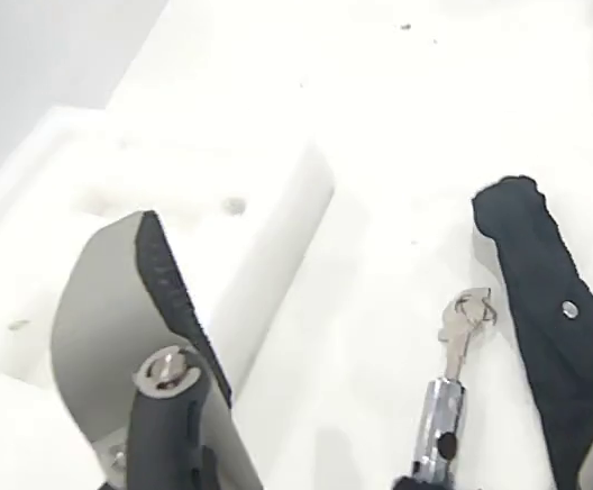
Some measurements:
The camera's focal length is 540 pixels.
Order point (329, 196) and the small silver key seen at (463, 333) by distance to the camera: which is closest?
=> small silver key seen at (463, 333)
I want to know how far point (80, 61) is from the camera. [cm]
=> 175.0
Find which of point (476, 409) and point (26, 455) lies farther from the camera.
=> point (26, 455)
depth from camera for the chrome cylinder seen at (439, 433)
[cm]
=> 21.8
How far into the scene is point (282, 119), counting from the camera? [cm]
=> 38.4
